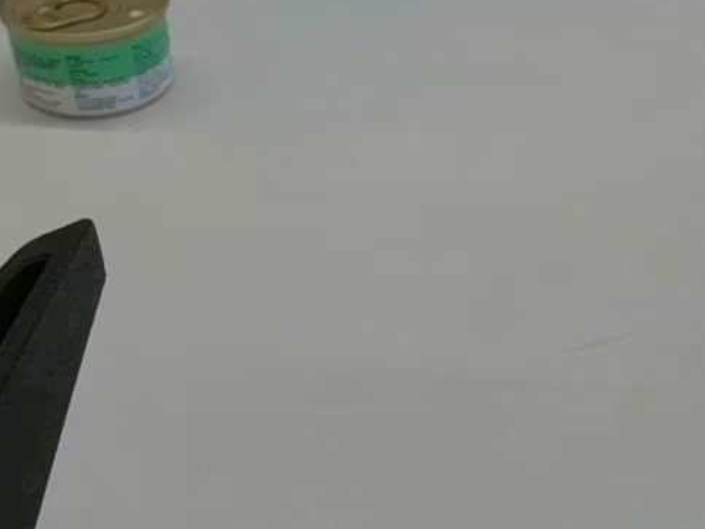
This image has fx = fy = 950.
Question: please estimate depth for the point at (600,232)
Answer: 35.4 centimetres or so.

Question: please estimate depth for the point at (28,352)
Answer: 10.1 centimetres or so.

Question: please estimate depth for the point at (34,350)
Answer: 10.3 centimetres or so.

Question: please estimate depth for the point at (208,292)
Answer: 32.8 centimetres or so.

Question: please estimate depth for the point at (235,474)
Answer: 27.2 centimetres or so.

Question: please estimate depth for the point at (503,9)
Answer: 49.2 centimetres or so.

